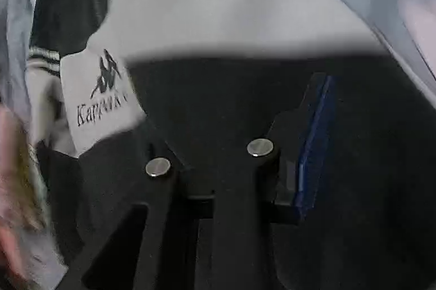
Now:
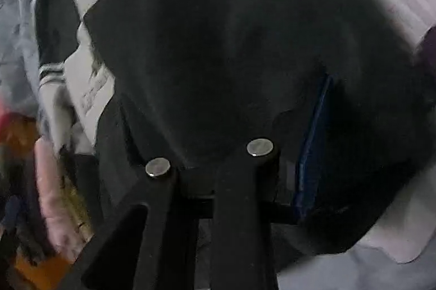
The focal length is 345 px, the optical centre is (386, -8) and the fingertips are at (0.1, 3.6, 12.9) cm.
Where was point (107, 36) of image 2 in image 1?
[159, 94]
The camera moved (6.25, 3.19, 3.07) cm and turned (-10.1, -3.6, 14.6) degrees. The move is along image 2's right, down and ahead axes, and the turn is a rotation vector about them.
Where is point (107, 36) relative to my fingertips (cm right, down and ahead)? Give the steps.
In image 1: (159, 94)
Lens distortion: too large to triangulate
Estimated depth ~ 15.7 cm
Right of the camera ~ -16.9 cm
Down from the camera ~ 2.7 cm
From the fingertips = (right, down, depth) - fingertips = (-16.9, 2.7, 15.7) - (0.1, 3.6, 12.9) = (-17.0, -0.9, 2.8) cm
Would closing now pinch that exact spot? no
